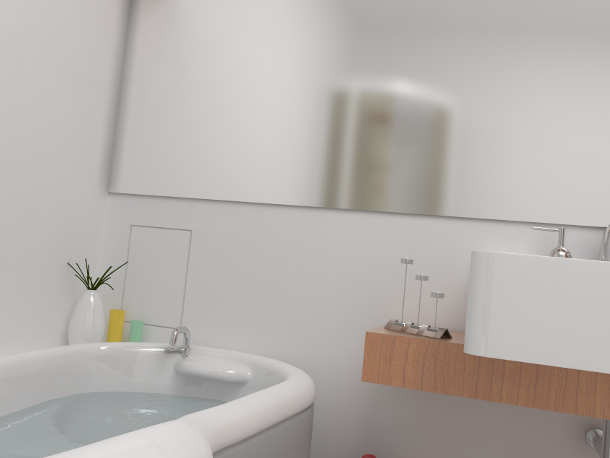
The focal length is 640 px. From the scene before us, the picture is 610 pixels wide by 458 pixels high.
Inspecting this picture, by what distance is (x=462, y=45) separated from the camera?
1.93 m

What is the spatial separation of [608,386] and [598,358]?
0.69 ft

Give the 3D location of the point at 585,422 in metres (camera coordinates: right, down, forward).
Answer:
(0.76, 0.52, 1.76)

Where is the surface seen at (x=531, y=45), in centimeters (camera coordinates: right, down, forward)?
(67, -54, 187)

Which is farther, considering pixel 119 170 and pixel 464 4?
pixel 119 170

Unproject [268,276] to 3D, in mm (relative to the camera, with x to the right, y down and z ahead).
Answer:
(-116, 153, 2057)

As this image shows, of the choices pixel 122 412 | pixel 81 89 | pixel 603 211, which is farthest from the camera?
pixel 81 89

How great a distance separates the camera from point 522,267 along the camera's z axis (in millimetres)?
1319

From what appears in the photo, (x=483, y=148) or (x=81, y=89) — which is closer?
(x=483, y=148)

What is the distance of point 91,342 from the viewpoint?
80.1 inches

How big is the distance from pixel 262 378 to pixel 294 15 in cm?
116

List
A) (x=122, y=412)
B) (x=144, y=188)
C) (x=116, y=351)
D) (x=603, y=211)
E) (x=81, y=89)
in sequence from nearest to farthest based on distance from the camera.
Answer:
(x=122, y=412) → (x=603, y=211) → (x=116, y=351) → (x=81, y=89) → (x=144, y=188)

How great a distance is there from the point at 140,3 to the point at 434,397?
1.67m

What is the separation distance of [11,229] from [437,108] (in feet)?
4.27

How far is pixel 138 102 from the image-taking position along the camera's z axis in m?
2.24

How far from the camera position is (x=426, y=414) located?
1.88 meters

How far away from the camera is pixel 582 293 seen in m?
1.28

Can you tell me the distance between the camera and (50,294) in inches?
79.0

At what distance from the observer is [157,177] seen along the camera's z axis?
2.20 metres

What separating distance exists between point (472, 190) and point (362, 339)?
0.56m

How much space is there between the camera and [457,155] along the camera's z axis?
191 cm

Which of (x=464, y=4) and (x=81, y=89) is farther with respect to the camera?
(x=81, y=89)

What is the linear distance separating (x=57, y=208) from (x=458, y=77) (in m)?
1.31
